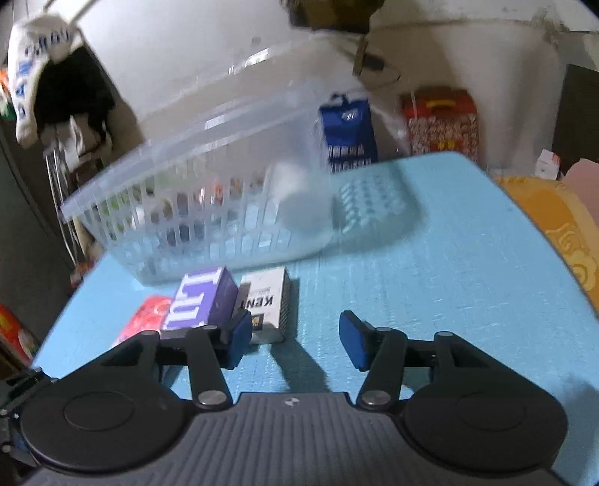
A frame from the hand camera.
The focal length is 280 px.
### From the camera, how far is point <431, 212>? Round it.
Depth: 23 centimetres.

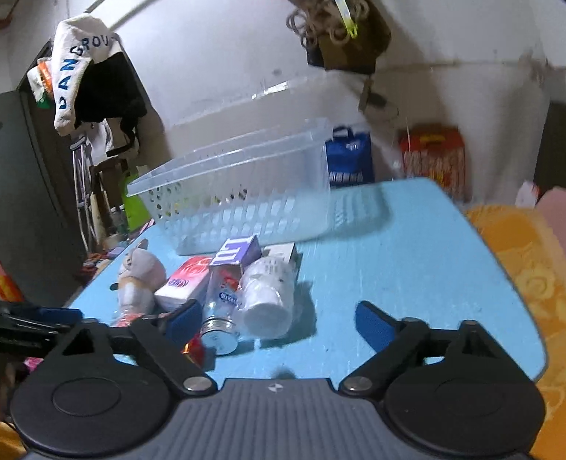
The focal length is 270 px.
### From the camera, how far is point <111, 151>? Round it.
Depth: 117 centimetres.

